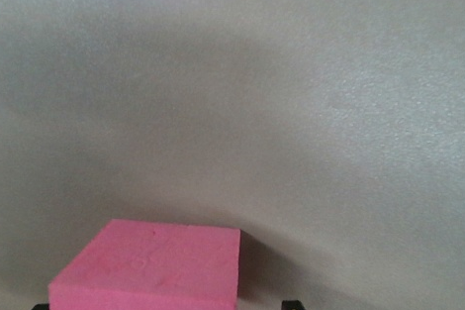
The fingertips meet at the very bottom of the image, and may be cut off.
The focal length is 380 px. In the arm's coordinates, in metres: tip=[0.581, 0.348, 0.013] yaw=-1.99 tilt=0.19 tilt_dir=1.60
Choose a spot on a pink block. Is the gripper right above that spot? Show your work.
Pink block: at (143, 304)
Going straight down, the gripper lands at: (170, 306)
Error right in the picture ~ 0.005 m (measured in the arm's xy plane; from this camera angle, the point appears left of the landing spot)
Error up in the picture ~ 0.031 m
Picture right, in the arm's axes = (cos(yaw), sin(yaw)) = (cos(-1.99), sin(-1.99)) = (-0.407, -0.913)
Picture up, in the arm's axes = (-sin(yaw), cos(yaw)) = (0.913, -0.407)
Move = error right * picture right + error up * picture up = 0.005 * (-0.407, -0.913) + 0.031 * (0.913, -0.407) = (0.026, -0.017) m
Target = tip + move = (0.581, 0.348) + (0.026, -0.017) = (0.607, 0.331) m
Distance to move = sqrt(0.026**2 + (-0.017)**2) = 0.031 m
Lined up (within 0.02 m)? 0.031 >= 0.02, so no
